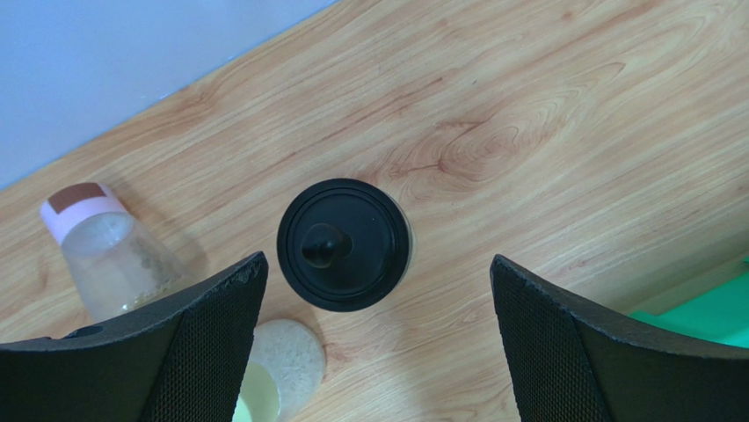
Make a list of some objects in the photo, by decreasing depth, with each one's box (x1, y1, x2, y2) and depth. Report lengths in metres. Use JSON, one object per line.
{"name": "clear plastic cup", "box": [40, 183, 196, 322], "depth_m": 0.246}
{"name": "green plastic tray", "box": [630, 273, 749, 348], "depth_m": 0.212}
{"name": "black round lid", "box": [277, 178, 411, 311], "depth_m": 0.152}

